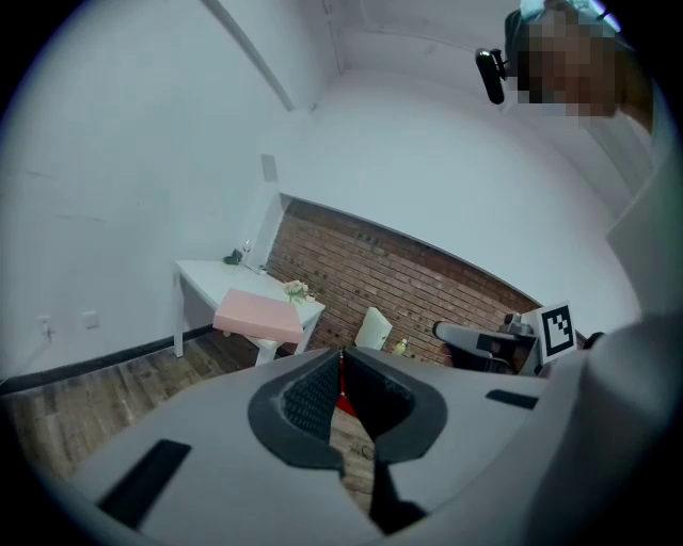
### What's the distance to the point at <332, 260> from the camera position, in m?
~1.319 m

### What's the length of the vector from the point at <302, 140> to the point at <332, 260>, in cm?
~114.4 cm

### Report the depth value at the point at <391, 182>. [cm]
~105.0 cm

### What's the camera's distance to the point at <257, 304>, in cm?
~64.2 cm

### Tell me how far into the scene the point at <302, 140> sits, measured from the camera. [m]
~1.207 m

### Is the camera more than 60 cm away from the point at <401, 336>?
Yes

